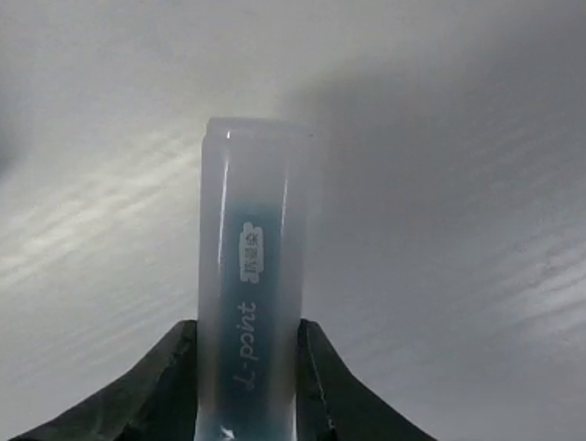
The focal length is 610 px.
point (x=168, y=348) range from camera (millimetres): 119
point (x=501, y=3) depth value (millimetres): 168
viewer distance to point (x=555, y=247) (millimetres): 179
